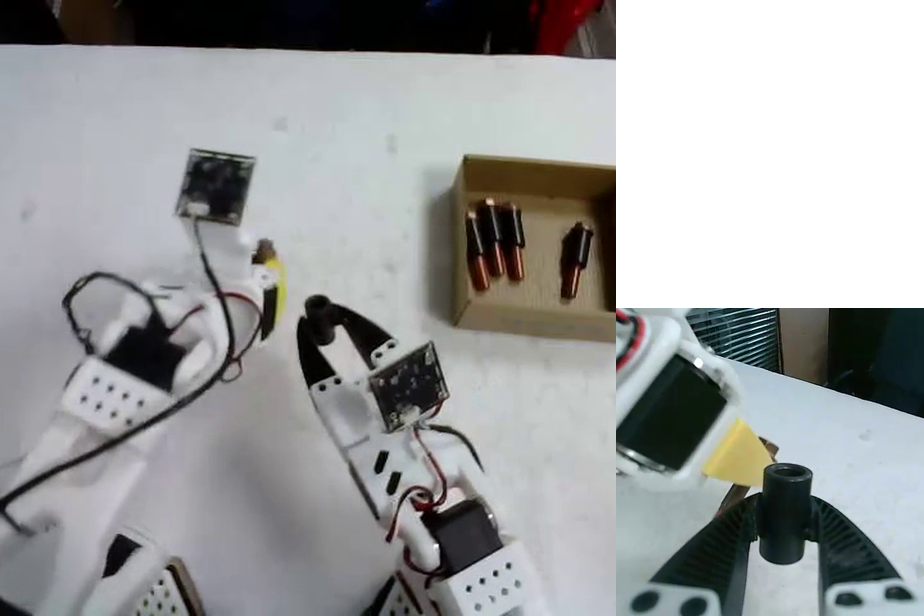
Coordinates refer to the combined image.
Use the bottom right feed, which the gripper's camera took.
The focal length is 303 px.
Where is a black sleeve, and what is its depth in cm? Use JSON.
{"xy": [787, 489], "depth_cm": 11.4}
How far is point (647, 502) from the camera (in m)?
0.280
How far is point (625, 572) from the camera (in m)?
0.222
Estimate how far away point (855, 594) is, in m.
0.078
